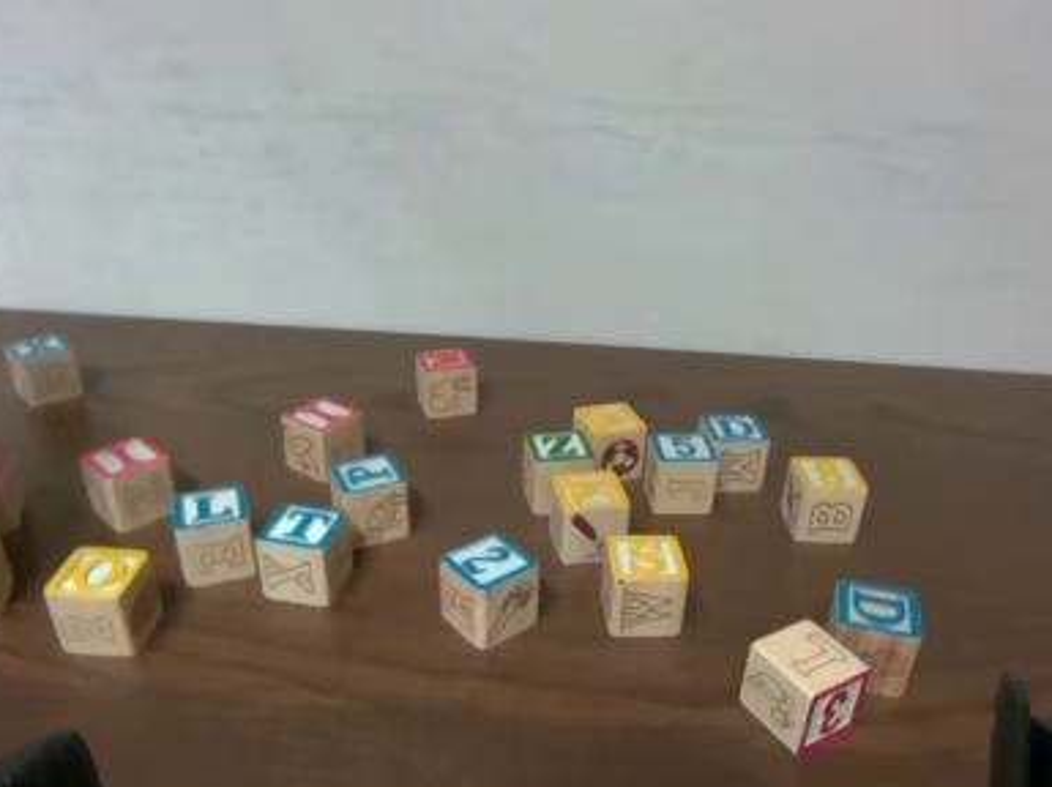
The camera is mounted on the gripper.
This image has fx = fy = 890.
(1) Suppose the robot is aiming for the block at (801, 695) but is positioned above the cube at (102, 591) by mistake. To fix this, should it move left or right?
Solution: Right
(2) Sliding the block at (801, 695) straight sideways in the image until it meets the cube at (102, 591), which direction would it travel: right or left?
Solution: Left
